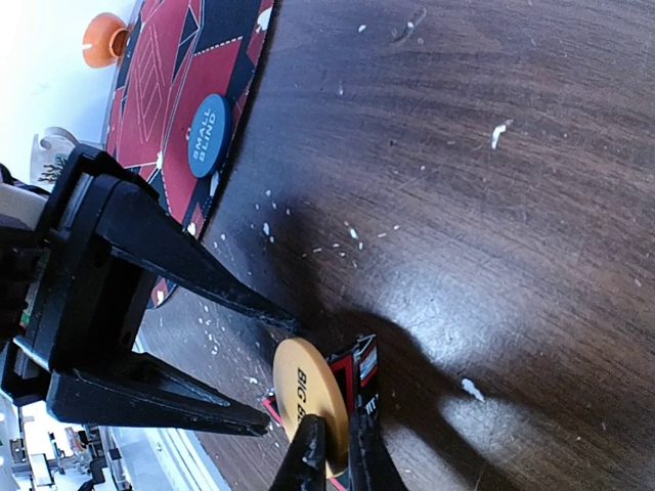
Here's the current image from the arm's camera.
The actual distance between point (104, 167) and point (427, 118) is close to 111 mm.
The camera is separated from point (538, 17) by 68 mm.
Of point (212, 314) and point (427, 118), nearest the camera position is point (427, 118).
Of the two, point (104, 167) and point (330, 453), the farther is point (104, 167).
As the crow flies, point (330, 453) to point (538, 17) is 131 mm.
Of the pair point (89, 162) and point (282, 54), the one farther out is point (282, 54).
